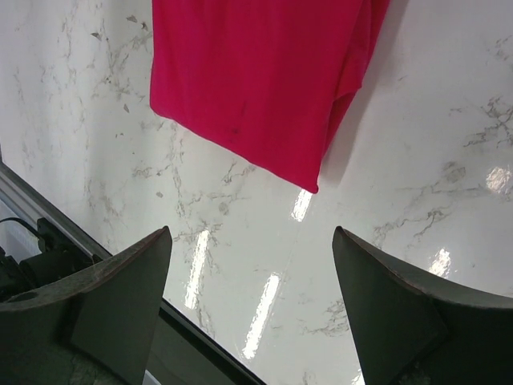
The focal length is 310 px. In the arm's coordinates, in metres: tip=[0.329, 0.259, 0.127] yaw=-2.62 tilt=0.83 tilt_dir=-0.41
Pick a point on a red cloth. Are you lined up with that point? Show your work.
Red cloth: pixel (260, 76)
Spot straight below the gripper: (332, 190)
Offset right in the picture ≈ -0.037 m
Offset up in the picture ≈ 0.081 m
Picture right, in the arm's axes = (cos(yaw), sin(yaw)) = (cos(-2.62), sin(-2.62)) = (-0.867, -0.498)
Picture up, in the arm's axes = (-sin(yaw), cos(yaw)) = (0.498, -0.867)
Move = offset right · picture right + offset up · picture up = -0.037 · (-0.867, -0.498) + 0.081 · (0.498, -0.867) = (0.072, -0.052) m
Goal = tip + move = (0.329, 0.259) + (0.072, -0.052) = (0.401, 0.207) m
Distance to move = √(0.072² + (-0.052)²) = 0.089 m
Lined up (within 0.02 m)? 0.089 ≥ 0.02, so no
